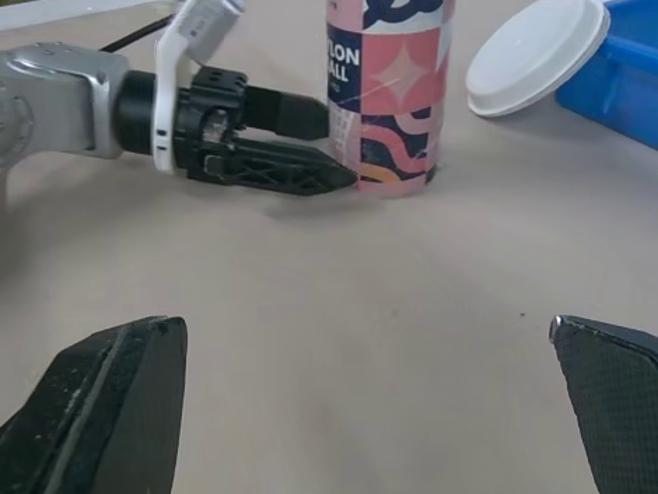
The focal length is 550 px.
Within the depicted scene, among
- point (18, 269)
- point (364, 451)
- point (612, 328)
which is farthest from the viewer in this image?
point (18, 269)

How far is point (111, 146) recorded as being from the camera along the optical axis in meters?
0.328

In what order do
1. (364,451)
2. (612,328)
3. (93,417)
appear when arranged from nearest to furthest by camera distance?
1. (93,417)
2. (612,328)
3. (364,451)

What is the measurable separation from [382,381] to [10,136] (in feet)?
0.766

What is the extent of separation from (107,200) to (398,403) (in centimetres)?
21.4

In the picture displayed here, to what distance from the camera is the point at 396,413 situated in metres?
0.209

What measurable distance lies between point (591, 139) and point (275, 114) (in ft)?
0.722

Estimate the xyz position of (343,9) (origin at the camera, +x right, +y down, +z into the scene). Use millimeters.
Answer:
(7, -120, 286)

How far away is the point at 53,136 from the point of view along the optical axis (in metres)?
0.311

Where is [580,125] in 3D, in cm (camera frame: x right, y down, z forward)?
(18.2, -8.8, 40.9)

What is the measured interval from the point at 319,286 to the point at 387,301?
3.3 centimetres

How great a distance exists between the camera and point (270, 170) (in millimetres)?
312

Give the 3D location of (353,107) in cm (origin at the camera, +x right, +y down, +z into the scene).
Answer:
(1.3, -7.7, 31.2)

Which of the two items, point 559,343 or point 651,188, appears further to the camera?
point 651,188

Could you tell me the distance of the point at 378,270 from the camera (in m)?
0.276

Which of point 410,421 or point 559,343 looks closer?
point 559,343

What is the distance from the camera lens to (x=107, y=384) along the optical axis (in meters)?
0.066

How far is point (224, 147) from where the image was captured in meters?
0.306

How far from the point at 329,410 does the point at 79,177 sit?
0.772 ft

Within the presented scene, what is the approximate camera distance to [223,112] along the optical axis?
31.1 centimetres

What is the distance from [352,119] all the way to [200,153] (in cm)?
8.7

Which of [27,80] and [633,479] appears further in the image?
[27,80]

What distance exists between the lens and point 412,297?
10.27 inches
